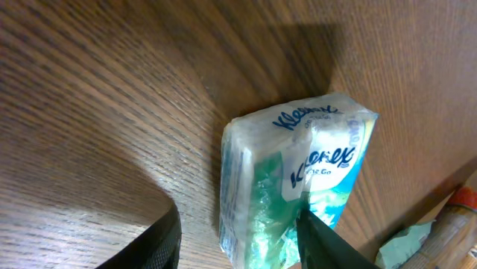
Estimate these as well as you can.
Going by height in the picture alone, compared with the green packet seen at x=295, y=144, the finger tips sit lower.
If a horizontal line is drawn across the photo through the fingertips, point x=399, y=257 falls below it.
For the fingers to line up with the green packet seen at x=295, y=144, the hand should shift 1.8 centimeters right.
